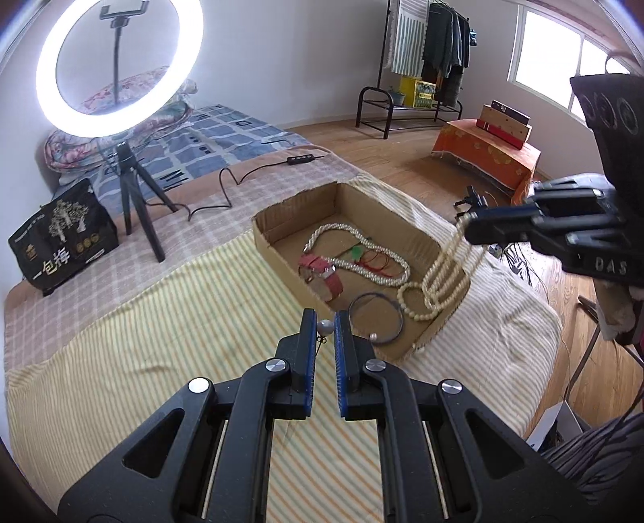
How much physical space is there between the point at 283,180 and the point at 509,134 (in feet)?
5.783

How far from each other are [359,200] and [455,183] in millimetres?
1247

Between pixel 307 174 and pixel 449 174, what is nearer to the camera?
pixel 307 174

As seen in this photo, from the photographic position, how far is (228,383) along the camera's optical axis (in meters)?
0.072

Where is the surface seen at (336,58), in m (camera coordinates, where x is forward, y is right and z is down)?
(1.543, 0.107, -1.567)

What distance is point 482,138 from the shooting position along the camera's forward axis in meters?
1.224

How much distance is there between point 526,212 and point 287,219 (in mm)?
314

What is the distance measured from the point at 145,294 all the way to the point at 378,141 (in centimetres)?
178.8

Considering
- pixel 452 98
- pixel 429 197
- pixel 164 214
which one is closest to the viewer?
pixel 164 214

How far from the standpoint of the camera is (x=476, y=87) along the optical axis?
197.4cm

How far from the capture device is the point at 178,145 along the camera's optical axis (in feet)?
2.428

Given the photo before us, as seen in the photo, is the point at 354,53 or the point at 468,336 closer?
the point at 468,336

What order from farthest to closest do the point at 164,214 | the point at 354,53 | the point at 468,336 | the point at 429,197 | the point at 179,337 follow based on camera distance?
the point at 354,53
the point at 429,197
the point at 164,214
the point at 468,336
the point at 179,337

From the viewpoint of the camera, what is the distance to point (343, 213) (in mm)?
415

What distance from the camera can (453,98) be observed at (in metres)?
1.863

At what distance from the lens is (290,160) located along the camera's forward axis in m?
0.578

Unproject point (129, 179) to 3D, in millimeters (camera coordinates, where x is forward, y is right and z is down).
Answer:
(284, -300, -114)

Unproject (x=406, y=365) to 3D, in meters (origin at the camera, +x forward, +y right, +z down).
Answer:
(0.252, 0.096, 0.128)

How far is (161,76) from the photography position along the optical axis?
0.721ft

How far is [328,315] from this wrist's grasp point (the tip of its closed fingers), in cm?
10.8

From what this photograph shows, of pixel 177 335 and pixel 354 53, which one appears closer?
pixel 177 335

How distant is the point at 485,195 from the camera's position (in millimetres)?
1270

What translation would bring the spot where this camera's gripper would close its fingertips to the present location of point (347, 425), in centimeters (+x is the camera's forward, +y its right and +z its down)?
(7.3, 2.5, 13.7)

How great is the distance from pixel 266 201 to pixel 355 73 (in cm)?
199.3

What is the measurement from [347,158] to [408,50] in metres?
1.195

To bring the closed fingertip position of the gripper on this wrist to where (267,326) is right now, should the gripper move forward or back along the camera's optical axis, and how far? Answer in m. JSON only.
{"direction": "forward", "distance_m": 0.148}

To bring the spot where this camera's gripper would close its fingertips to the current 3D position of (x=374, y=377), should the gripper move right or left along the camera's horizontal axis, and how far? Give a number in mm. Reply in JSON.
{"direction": "right", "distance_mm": 17}
